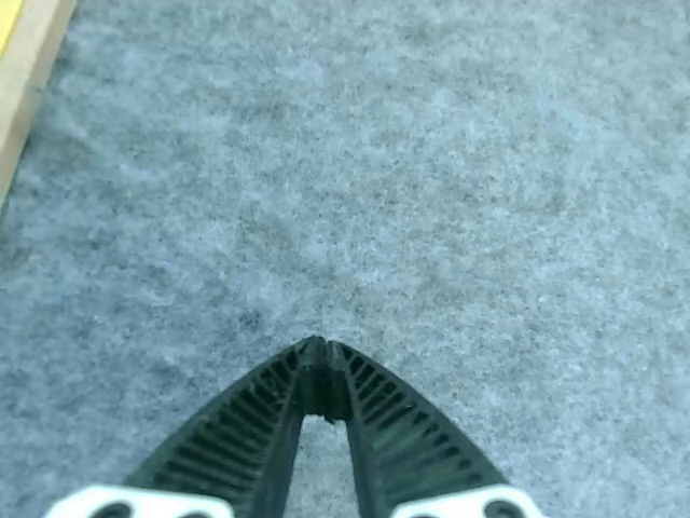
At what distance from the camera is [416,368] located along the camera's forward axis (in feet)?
0.482

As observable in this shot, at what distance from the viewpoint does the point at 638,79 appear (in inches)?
7.10

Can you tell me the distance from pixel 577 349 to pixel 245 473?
0.374 ft

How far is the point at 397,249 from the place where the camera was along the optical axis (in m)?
0.154

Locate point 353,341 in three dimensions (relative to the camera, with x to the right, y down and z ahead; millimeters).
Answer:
(-2, 25, 146)

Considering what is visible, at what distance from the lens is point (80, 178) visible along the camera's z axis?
0.481ft

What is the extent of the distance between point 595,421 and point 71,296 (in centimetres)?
16.0

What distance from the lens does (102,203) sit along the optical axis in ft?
0.478

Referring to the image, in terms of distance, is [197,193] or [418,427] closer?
[418,427]

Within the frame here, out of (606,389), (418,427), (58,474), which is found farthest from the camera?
(606,389)

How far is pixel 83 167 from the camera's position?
0.147 metres

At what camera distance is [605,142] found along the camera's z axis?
0.172m

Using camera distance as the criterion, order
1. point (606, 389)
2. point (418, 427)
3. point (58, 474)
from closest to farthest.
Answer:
point (418, 427) → point (58, 474) → point (606, 389)

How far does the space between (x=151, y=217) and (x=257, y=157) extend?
0.037 m

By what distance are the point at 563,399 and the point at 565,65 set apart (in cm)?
11.7

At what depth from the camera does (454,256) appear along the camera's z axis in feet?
0.511

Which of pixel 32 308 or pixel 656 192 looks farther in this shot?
pixel 656 192

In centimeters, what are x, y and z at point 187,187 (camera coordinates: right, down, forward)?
(-5.3, -2.2, 15.0)

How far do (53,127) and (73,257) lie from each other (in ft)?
0.137

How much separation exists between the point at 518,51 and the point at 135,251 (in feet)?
0.481

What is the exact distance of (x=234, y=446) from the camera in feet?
0.289

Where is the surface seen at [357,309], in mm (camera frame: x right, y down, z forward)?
(-1, 15, 148)

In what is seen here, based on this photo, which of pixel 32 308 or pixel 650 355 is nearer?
pixel 32 308
